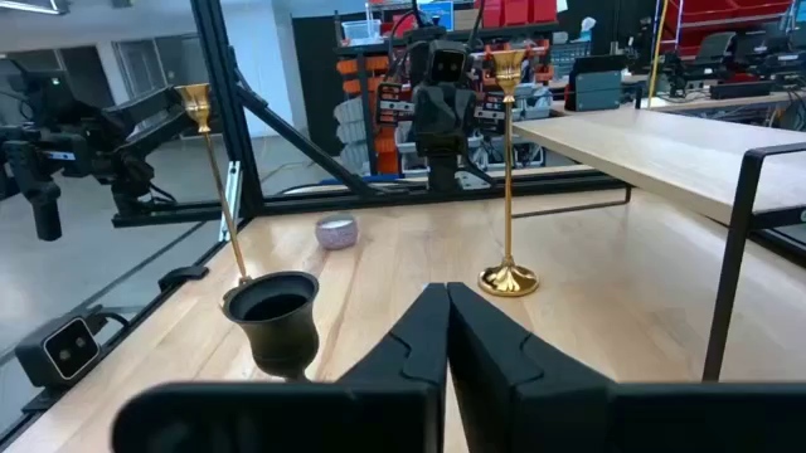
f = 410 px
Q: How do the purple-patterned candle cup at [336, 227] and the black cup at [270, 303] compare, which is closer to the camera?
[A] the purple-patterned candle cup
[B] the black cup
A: [B]
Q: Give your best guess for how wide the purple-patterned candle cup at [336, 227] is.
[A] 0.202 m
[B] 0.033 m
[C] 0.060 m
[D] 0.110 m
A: [C]
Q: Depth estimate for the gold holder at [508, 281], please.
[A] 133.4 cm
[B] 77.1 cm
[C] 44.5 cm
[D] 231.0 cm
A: [C]
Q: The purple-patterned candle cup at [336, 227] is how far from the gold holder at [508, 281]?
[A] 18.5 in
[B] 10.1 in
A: [B]
